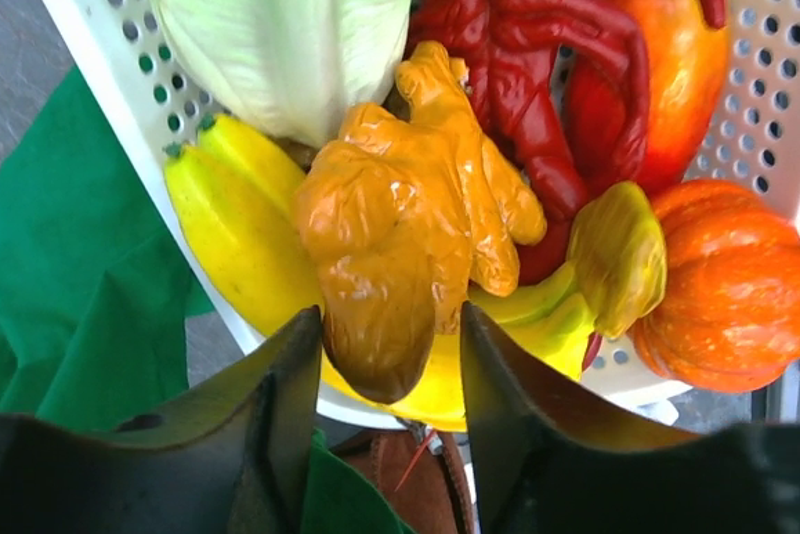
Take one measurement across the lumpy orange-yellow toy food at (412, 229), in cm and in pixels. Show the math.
Real span ≈ 5.6 cm
Endpoints: (329, 143), (467, 286)
Span in the image = √((467 − 329)² + (286 − 143)²) = 199 px
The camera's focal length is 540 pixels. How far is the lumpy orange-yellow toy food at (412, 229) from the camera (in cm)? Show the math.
Depth = focal length × real span / span in the image = 540 × 5.6 / 199 = 15.2 cm
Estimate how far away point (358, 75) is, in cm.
18.2
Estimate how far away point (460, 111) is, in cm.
18.4
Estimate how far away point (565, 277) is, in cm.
20.8
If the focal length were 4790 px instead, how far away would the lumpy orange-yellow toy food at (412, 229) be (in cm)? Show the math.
Depth = focal length × real span / span in the image = 4790 × 5.6 / 199 = 134.8 cm
